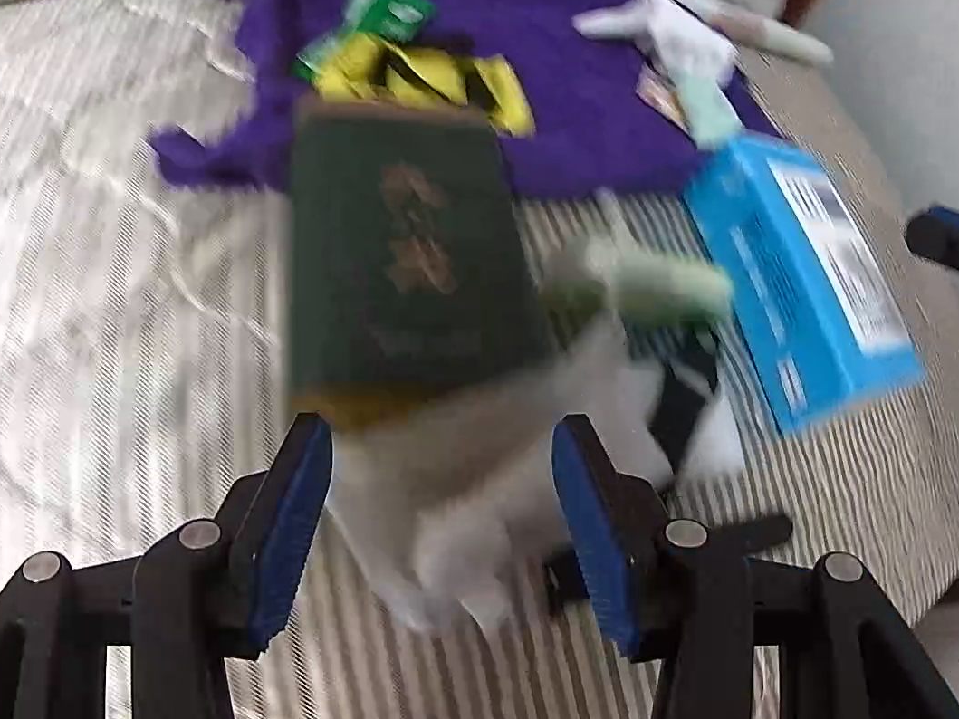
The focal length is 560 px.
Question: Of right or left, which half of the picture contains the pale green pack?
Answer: right

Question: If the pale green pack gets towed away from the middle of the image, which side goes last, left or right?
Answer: left

